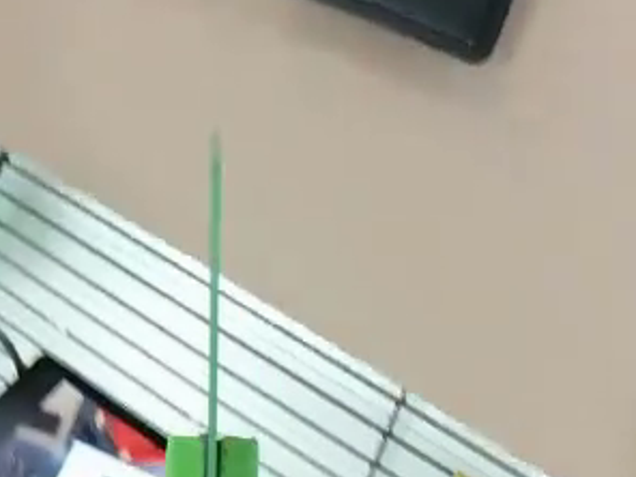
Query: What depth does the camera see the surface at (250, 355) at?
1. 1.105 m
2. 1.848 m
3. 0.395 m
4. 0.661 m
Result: 4.
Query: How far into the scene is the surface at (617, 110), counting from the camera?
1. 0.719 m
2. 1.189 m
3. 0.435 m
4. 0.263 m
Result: 3.
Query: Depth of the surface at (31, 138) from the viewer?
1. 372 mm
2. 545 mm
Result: 2.
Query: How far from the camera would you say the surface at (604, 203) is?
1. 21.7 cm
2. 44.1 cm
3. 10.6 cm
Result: 2.
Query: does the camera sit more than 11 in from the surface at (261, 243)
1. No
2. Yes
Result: 2.
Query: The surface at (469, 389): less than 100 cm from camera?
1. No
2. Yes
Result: 2.
